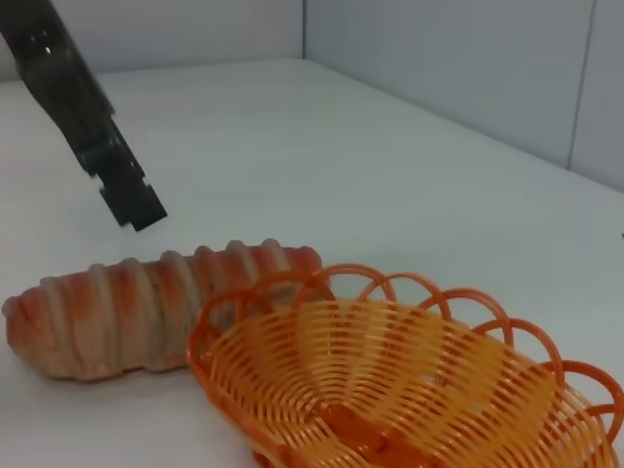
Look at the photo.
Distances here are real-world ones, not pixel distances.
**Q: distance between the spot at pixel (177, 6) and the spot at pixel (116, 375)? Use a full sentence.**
The distance from the spot at pixel (177, 6) to the spot at pixel (116, 375) is 58.1 cm.

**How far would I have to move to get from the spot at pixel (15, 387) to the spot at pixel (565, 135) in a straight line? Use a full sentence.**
The actual distance between the spot at pixel (15, 387) and the spot at pixel (565, 135) is close to 42.7 cm.

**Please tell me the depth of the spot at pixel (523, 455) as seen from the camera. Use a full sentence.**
In this image, the depth of the spot at pixel (523, 455) is roughly 30.5 cm.

